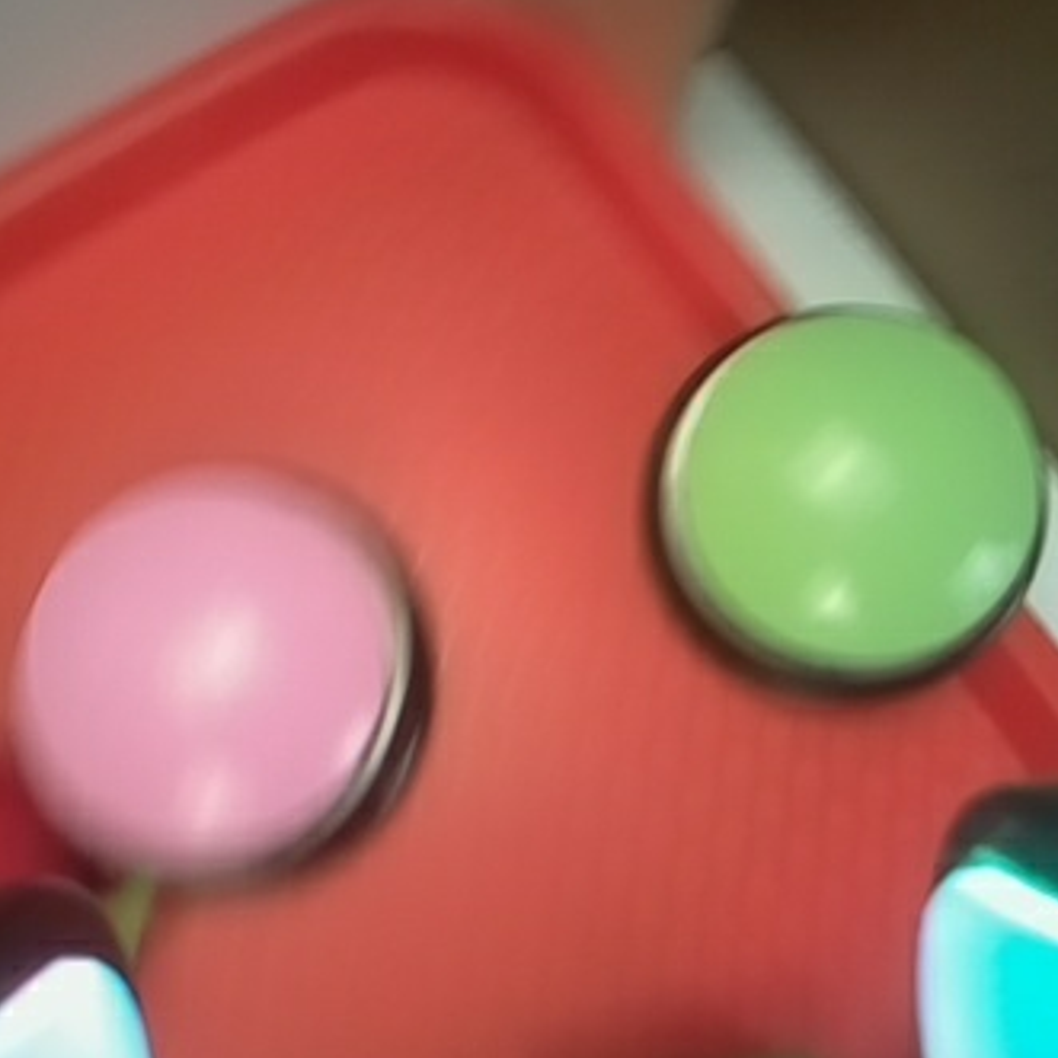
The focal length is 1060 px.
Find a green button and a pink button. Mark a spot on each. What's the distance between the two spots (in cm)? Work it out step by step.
Green button: at (851, 500), depth: about 21.0 cm
Pink button: at (212, 650), depth: about 20.2 cm
Gap in the image plane: about 12.9 cm
Depth gap = 21.0 - 20.2 = 0.8 cm
Total distance = sqrt(gap in the image plane^2 + depth gap^2) = sqrt(12.9^2 + 0.8^2) = 12.9 cm
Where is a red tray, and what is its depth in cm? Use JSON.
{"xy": [385, 254], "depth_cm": 26.6}
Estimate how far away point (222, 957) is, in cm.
22.4
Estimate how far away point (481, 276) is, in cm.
26.7
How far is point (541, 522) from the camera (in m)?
0.252
